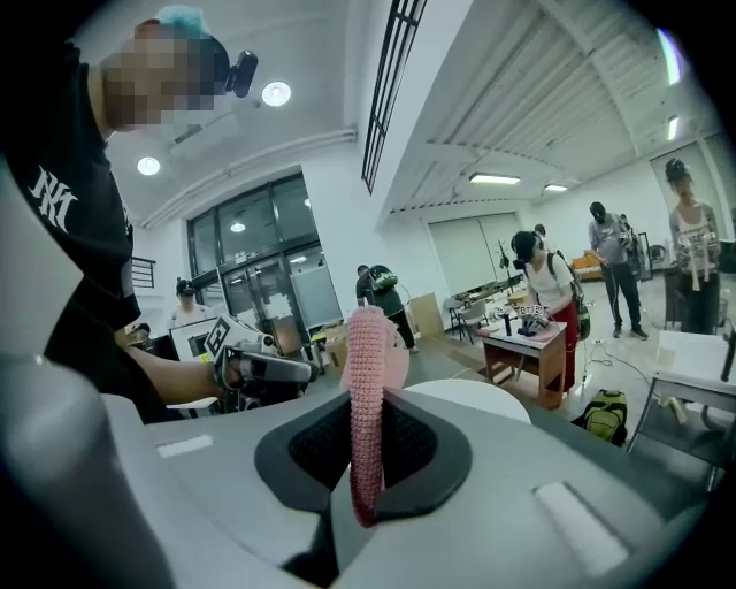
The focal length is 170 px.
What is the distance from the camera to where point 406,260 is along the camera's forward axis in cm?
392.2

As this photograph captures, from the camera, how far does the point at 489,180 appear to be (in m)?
2.295

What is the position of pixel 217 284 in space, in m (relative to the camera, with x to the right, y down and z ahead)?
(-3.885, -0.295, 3.718)

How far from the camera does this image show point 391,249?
3.885 meters

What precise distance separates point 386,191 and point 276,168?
3.274 meters

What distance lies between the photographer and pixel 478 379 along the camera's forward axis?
1.455 meters

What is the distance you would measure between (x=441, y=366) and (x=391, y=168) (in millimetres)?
2692

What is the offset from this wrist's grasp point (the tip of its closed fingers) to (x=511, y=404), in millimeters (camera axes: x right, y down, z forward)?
(449, 278, 278)

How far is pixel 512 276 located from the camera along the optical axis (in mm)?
4250

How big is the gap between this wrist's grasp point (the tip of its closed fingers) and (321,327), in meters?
4.097

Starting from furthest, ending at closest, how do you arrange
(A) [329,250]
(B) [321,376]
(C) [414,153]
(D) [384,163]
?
(A) [329,250], (B) [321,376], (D) [384,163], (C) [414,153]

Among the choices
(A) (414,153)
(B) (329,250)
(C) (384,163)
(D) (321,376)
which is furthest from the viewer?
(B) (329,250)

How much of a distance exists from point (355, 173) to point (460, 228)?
10.267 ft

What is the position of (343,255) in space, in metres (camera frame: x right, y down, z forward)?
(-0.513, -0.887, 3.761)

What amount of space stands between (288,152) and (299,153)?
0.309 metres

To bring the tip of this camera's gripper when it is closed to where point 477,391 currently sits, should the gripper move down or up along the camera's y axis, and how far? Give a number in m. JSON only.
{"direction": "down", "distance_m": 0.290}

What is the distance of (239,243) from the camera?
3.872 m

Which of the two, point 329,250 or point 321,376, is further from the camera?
point 329,250

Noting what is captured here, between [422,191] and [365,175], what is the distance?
1.440 metres

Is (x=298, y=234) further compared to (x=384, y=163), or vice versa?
(x=298, y=234)

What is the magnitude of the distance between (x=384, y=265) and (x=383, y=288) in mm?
1524

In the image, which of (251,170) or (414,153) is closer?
(414,153)

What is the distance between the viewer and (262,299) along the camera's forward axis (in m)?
3.828

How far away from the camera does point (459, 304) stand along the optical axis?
3675 mm

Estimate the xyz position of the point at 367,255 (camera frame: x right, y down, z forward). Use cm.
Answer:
(2.2, -89.6, 381.2)

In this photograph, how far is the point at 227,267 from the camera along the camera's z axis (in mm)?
3669

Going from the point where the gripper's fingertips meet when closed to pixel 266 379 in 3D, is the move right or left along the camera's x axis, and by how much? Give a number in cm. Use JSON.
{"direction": "left", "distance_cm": 11.0}
